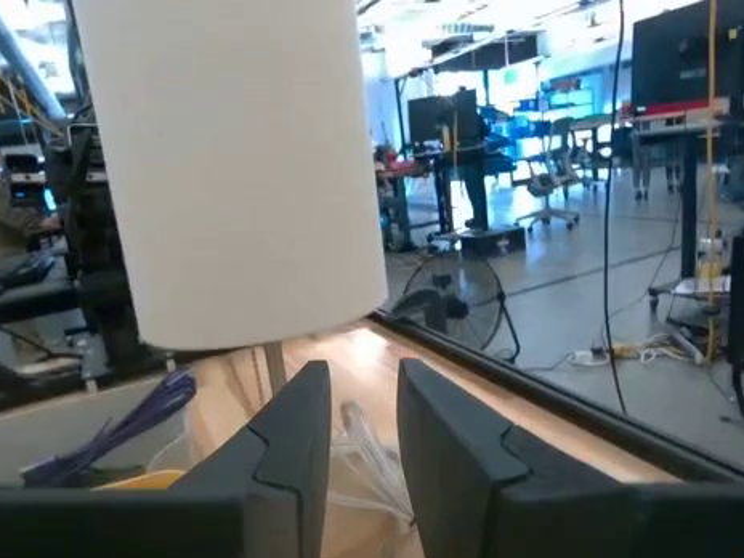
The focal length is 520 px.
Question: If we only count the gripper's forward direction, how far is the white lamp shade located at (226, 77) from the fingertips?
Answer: 167 mm

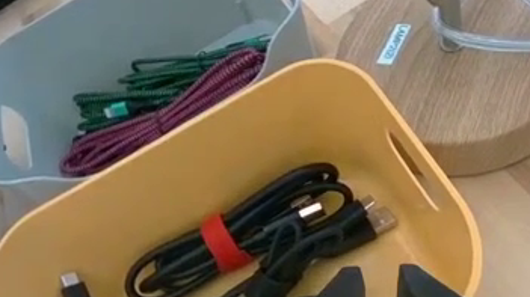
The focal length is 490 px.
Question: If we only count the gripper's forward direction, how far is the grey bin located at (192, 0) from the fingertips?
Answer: 285 mm

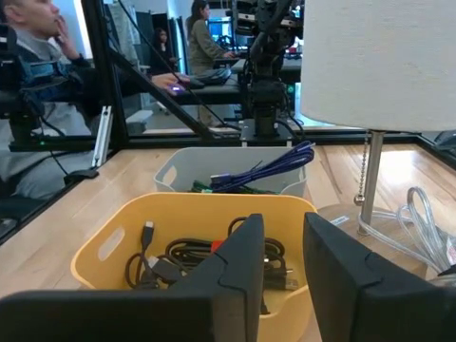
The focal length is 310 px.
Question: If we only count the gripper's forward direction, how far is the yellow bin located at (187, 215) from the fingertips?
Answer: 214 mm

